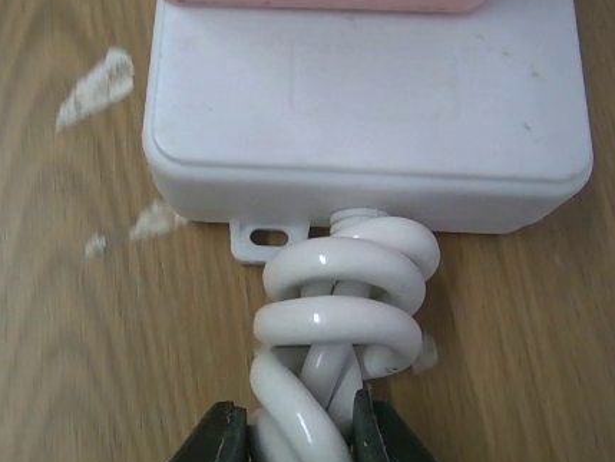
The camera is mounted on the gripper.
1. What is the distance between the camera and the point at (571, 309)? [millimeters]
Depth: 119 mm.
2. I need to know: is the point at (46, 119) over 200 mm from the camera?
no
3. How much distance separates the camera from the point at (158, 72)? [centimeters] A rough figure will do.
Estimated at 10 cm.
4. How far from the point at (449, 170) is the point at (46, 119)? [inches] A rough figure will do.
Just about 3 in.
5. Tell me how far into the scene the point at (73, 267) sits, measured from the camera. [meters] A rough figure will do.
Estimated at 0.11 m.
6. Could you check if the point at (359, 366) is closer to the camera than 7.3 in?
yes
